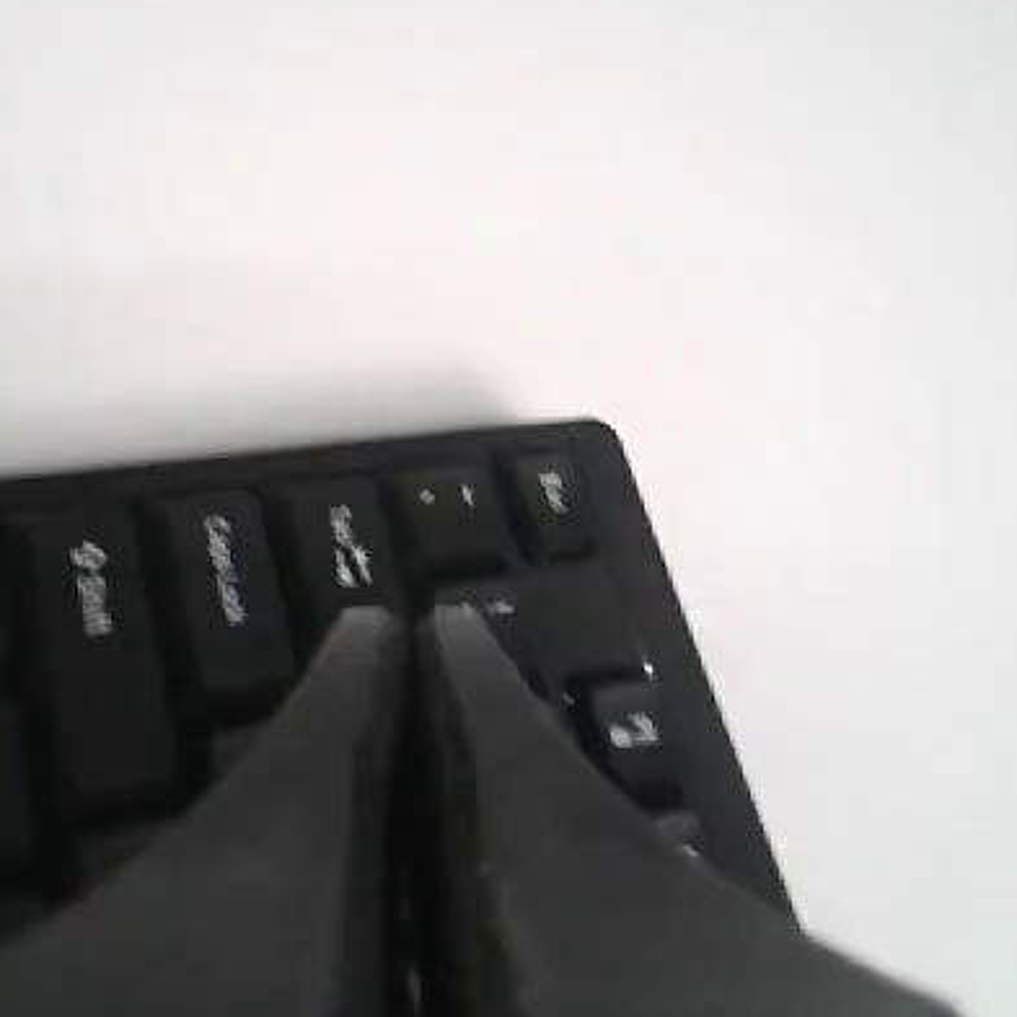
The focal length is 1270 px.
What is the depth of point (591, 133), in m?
0.280
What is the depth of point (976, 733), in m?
0.249
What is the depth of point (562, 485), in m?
0.210
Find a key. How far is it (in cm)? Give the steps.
Position in the image: (97, 684)
Edge pixels: (65, 514), (120, 804)
Size in the image = √((120 - 65)² + (804 - 514)²) = 295 px
True size ≈ 4.0 cm
Distance from the camera = focal length · true size / size in the image = 1270 · 4.0 / 295 = 17.2 cm
